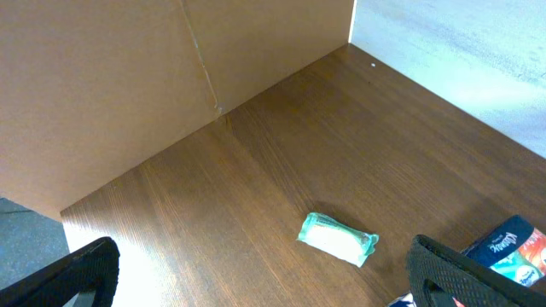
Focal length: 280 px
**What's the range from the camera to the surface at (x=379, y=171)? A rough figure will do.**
Roughly 54cm.

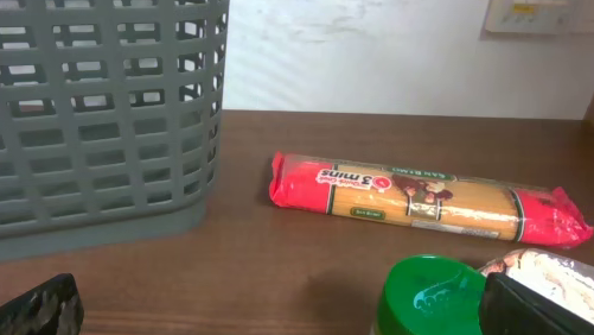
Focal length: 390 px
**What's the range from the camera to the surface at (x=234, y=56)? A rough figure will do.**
Roughly 58cm.

